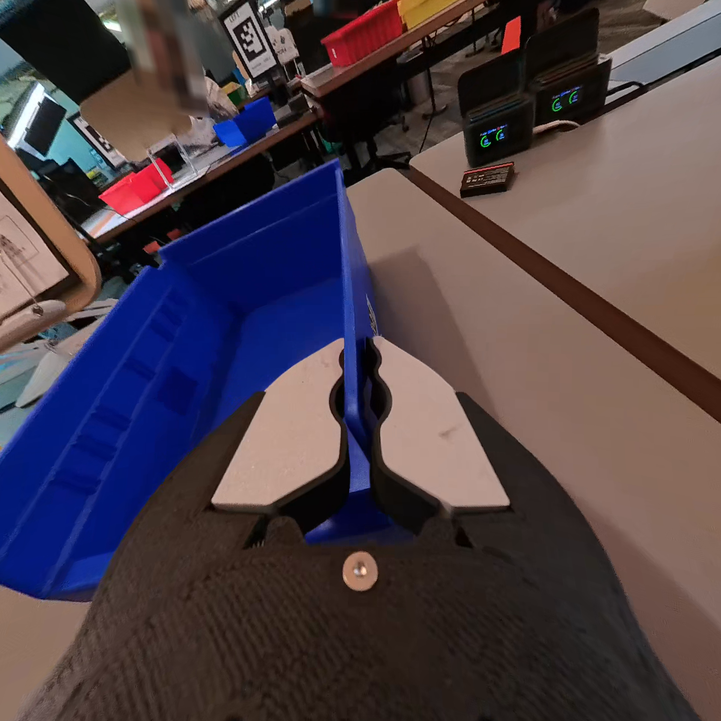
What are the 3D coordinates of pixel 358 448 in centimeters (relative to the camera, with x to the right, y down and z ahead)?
(-0.1, 5.3, 18.3)

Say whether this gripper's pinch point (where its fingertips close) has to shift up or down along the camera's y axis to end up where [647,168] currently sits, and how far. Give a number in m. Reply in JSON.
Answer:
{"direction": "up", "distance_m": 0.166}

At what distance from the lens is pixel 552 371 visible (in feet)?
0.61

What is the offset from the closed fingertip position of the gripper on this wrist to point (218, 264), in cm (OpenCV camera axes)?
(-15.7, -9.8, 19.1)

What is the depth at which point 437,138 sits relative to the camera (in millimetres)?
2534

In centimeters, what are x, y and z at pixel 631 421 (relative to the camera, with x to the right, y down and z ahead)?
(13.9, 3.1, 15.5)

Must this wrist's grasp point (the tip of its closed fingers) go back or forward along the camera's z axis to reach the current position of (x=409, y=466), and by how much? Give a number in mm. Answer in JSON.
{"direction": "back", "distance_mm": 73}

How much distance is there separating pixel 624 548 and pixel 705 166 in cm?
31.9

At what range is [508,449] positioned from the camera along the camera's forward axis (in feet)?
0.25

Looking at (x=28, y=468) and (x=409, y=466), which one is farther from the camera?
(x=28, y=468)

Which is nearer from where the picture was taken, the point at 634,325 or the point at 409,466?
the point at 409,466

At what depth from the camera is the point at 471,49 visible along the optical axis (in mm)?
4027

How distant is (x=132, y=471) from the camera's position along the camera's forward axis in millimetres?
212

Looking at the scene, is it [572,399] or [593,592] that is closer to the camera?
[593,592]

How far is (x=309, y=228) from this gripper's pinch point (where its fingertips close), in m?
0.22

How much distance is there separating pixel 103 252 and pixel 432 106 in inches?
130.71

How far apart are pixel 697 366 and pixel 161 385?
361 mm

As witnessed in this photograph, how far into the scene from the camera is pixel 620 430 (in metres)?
0.15

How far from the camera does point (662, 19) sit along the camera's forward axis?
89.60 inches

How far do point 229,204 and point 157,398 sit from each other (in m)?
1.64

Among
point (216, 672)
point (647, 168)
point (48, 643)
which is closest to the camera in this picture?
point (216, 672)

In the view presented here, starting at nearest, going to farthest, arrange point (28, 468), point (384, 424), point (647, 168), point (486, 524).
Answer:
point (486, 524) < point (384, 424) < point (28, 468) < point (647, 168)

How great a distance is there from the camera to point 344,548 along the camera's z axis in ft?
0.17

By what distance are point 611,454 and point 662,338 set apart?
8.4cm

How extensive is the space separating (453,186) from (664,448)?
0.36 metres

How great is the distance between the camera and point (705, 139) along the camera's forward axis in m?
0.27

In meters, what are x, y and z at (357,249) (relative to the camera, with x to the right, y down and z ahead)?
(-0.002, -0.081, 0.221)
